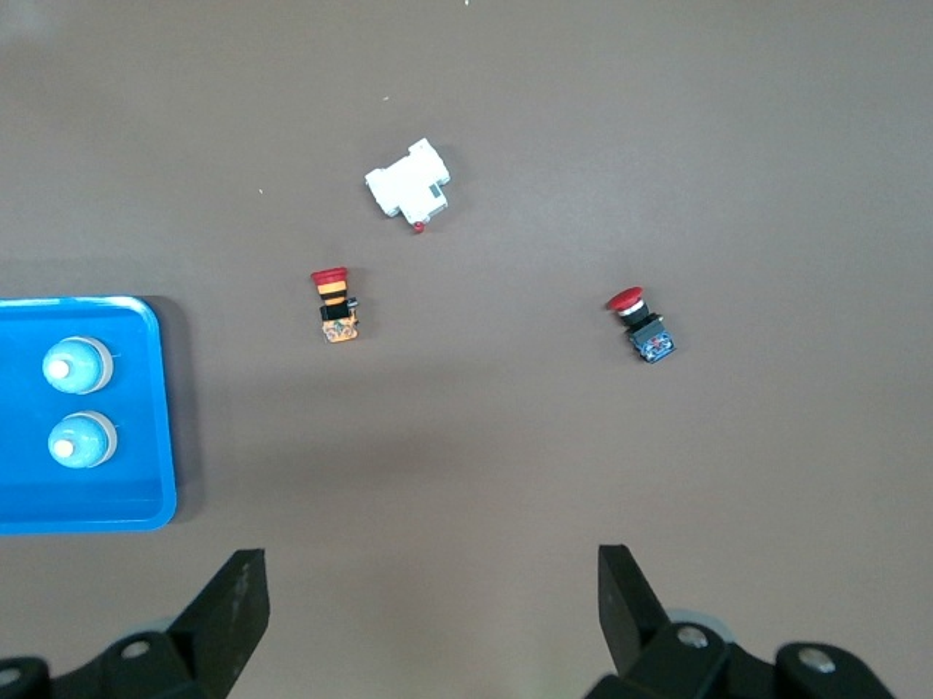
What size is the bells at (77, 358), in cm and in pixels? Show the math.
Physical span ≈ 6.2 cm
Edge pixels: (77, 337), (77, 393)
Apparent span = 393 - 337 = 56 px
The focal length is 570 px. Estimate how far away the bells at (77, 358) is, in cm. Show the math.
Depth = focal length * physical span / apparent span = 570 * 6.2 / 56 = 63.1 cm
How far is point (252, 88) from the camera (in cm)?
59.6
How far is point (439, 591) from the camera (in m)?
0.665
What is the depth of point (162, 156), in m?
0.606
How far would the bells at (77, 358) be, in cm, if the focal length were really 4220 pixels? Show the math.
Depth = focal length * physical span / apparent span = 4220 * 6.2 / 56 = 467.2 cm
